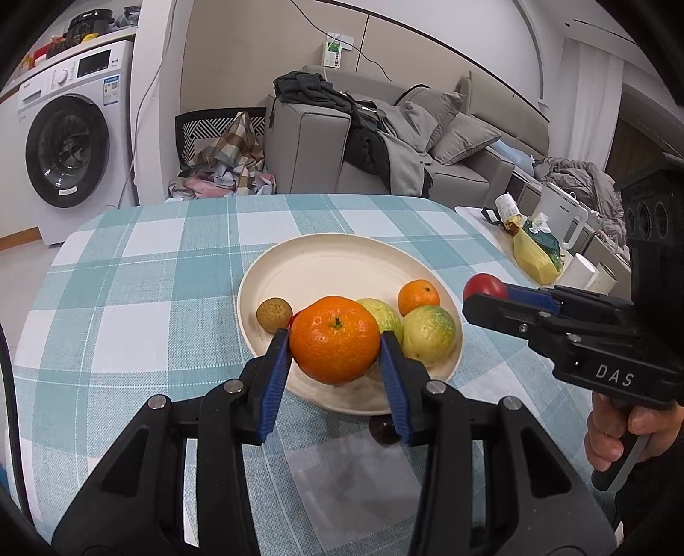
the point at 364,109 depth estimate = 1.118 meters
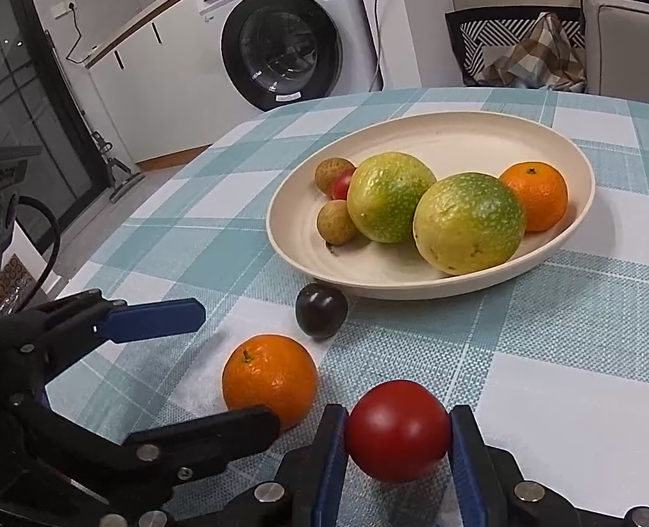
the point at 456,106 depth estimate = 0.404 meters
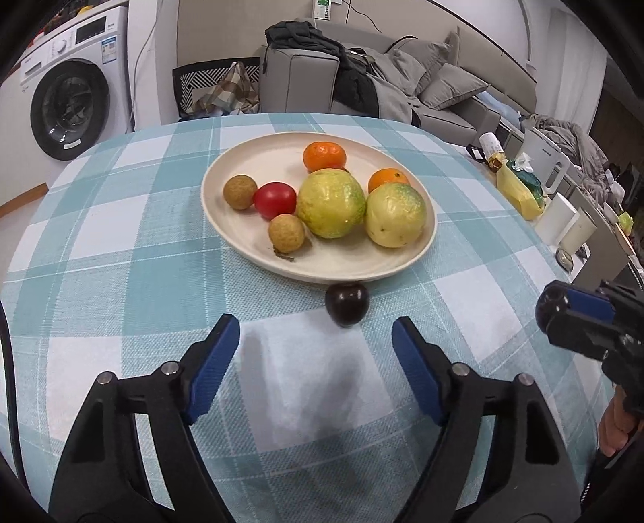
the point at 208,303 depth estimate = 0.167 meters
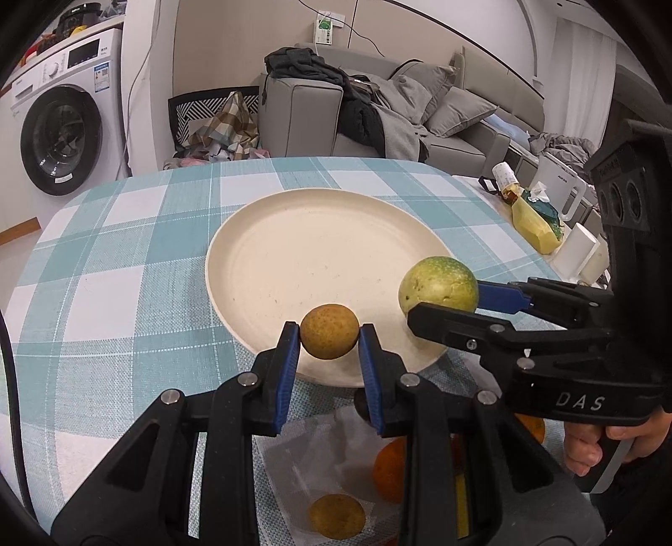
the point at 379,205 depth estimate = 0.300 meters
